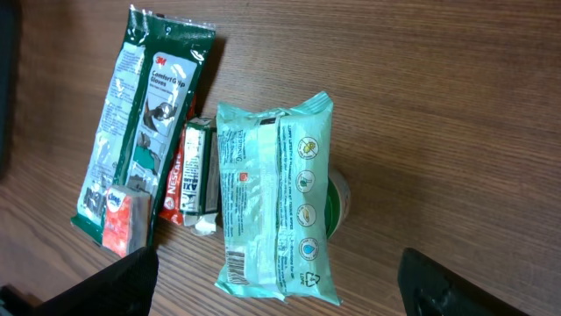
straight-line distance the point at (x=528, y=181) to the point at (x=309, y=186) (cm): 17.4
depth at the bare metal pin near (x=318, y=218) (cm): not found
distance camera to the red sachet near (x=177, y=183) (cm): 31.6
